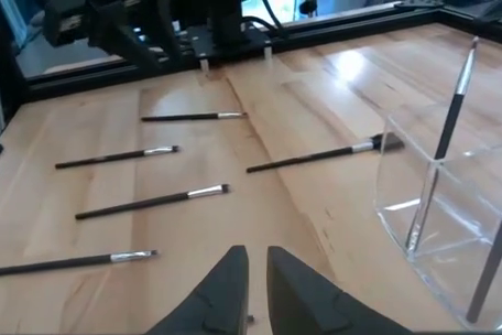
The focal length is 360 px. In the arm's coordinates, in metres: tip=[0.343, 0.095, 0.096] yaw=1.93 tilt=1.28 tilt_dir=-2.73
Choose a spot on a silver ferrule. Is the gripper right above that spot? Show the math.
Silver ferrule: pixel (213, 191)
Going straight down, the gripper lands: below the picture
Offset right in the picture: about -0.037 m
Offset up in the picture: about 0.188 m
Picture right, in the arm's axes = (cos(yaw), sin(yaw)) = (cos(1.93), sin(1.93)) = (-0.352, 0.936)
Picture up, in the arm's axes = (-sin(yaw), cos(yaw)) = (-0.936, -0.352)
Move = offset right * picture right + offset up * picture up = -0.037 * (-0.352, 0.936) + 0.188 * (-0.936, -0.352) = (-0.163, -0.101) m
Target = tip + move = (0.343, 0.095) + (-0.163, -0.101) = (0.180, -0.006) m
Length of the move = sqrt((-0.163)^2 + (-0.101)^2) = 0.192 m
Lined up (within 0.02 m)? 0.192 >= 0.02, so no
